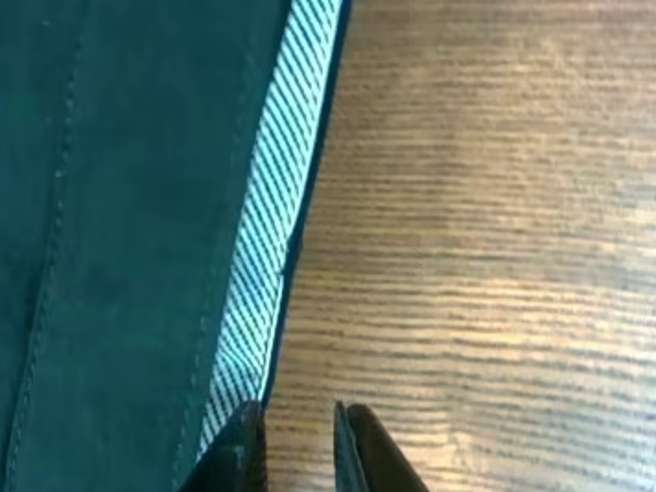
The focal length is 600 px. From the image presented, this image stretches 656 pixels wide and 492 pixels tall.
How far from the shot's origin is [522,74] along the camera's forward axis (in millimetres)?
127

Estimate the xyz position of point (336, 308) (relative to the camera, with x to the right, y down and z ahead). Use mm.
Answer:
(2, 14, 140)

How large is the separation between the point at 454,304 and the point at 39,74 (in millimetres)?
96

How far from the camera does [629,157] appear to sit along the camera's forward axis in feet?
0.41

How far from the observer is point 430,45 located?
13.0 centimetres

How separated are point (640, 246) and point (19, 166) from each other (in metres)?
0.12

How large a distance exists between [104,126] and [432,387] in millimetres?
90

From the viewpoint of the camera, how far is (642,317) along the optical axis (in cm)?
12.9

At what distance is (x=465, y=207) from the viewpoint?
0.13m

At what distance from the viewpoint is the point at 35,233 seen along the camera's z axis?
0.11 metres

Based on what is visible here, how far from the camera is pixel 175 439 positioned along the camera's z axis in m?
0.10

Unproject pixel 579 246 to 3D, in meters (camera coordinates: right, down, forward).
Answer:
(0.054, 0.000, 0.130)

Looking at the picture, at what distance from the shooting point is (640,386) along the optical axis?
0.13 metres

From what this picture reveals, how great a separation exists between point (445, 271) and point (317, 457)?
0.05m

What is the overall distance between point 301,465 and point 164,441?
0.172ft

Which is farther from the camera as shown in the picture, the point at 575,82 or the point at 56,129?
the point at 575,82

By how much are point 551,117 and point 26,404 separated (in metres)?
0.12

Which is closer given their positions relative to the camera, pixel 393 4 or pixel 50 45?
pixel 50 45

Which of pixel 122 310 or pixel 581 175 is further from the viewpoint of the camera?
pixel 581 175

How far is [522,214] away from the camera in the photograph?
0.13 metres

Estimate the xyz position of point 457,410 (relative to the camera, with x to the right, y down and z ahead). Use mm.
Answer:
(29, 37, 138)
